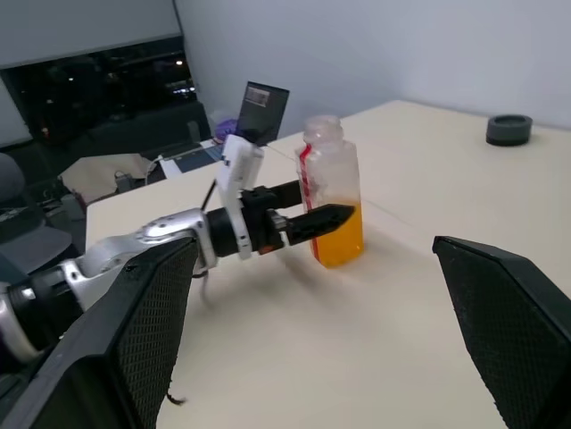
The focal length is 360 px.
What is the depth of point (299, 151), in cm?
35.4
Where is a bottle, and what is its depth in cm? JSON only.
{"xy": [327, 164], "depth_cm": 34.2}
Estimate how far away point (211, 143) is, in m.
1.123
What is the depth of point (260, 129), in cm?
101.1
